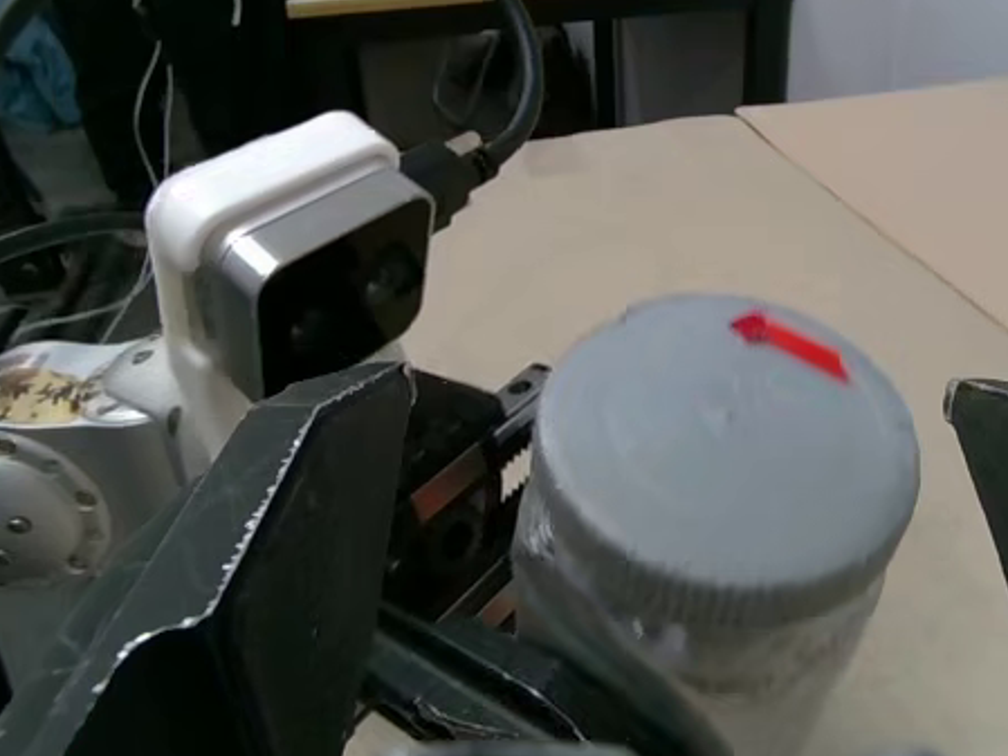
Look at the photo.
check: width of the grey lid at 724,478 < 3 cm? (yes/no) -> No.
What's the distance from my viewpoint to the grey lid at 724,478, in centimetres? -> 10.9 cm.
